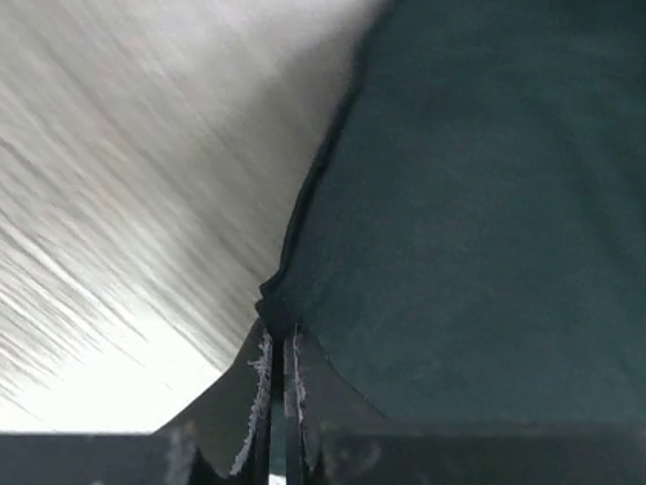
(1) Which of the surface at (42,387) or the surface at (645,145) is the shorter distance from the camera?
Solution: the surface at (42,387)
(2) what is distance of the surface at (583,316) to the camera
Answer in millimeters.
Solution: 245 mm
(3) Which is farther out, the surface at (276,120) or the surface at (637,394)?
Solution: the surface at (637,394)
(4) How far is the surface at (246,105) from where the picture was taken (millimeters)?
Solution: 174 mm
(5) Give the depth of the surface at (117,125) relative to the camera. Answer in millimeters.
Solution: 162 mm
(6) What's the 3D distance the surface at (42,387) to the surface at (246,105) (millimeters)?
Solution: 105 mm
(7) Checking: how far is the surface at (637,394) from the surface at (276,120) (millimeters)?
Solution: 204 mm
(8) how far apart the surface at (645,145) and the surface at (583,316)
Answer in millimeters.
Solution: 69 mm
